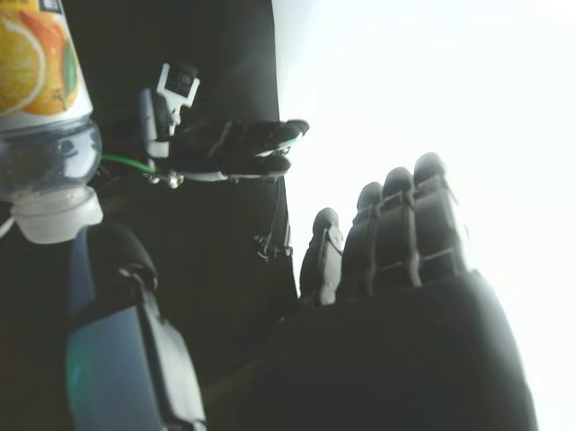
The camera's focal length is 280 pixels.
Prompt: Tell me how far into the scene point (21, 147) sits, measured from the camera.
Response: about 11.0 centimeters

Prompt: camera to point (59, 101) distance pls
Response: about 11.3 centimeters

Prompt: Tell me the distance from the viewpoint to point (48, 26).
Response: about 10.4 centimeters

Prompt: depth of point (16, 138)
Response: about 10.7 centimeters

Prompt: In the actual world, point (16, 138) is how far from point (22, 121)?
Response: about 0.8 centimeters

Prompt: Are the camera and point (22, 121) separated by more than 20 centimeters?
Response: no

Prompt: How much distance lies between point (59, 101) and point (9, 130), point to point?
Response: about 2.2 centimeters

